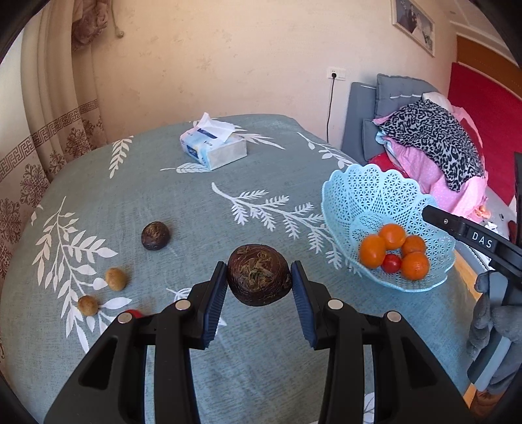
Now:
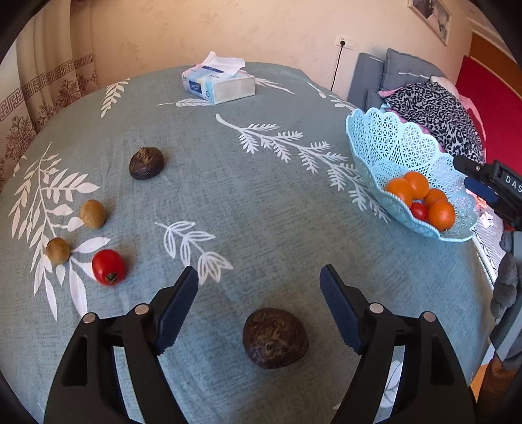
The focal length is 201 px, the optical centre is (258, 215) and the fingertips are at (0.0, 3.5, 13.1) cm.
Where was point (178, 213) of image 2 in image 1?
[184, 281]
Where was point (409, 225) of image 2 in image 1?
[378, 282]
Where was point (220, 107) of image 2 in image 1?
[215, 173]
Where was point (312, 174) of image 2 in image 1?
[294, 240]
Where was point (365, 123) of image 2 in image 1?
[345, 181]
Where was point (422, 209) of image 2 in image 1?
[396, 260]
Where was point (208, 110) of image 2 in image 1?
[205, 178]
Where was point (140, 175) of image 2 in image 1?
[151, 247]
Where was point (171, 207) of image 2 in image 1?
[178, 275]
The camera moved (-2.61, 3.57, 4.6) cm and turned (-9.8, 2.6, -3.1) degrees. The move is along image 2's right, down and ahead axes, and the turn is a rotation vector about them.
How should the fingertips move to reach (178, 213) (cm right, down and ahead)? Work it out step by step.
Match in image 1: (184, 281)
Lens distortion: too large to triangulate
Depth by eye: about 16.8 cm
Right of the camera: about -7.1 cm
Down from the camera: about -0.2 cm
From the fingertips = (right, down, depth) - fingertips = (-7.1, -0.2, 16.8) - (0.0, 3.5, 13.1) = (-7.1, -3.7, 3.7) cm
Between the fingers? no
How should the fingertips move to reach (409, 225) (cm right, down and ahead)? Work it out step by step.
Match in image 1: (378, 282)
Lens distortion: too large to triangulate
Depth by eye: about 14.8 cm
Right of the camera: about 14.0 cm
Down from the camera: about 1.0 cm
From the fingertips = (right, down, depth) - fingertips = (14.0, 1.0, 14.8) - (0.0, 3.5, 13.1) = (14.0, -2.5, 1.7) cm
Between the fingers? no
